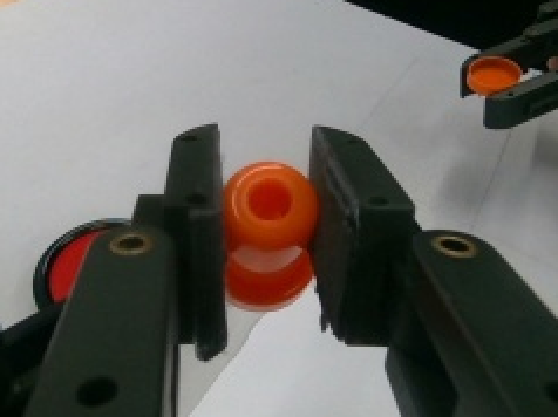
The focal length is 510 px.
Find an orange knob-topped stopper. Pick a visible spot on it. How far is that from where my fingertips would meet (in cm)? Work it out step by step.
Where the fingertips would meet: pixel (252, 196), depth ≈ 10.8 cm
Orange knob-topped stopper: pixel (268, 195), depth ≈ 10.3 cm
Forward = object depth - fingertip depth = 10.3 - 10.8 = -0.5 cm
Right of the fingertips ≈ 0.3 cm
Down from the fingertips ≈ 0.0 cm
Distance = sqrt(forward^2 + right^2 + down^2) = sqrt((-0.5)^2 + 0.3^2 + 0.0^2) = 0.6 cm
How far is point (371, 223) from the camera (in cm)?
8.0
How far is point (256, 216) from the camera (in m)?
0.102
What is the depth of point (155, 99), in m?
0.346
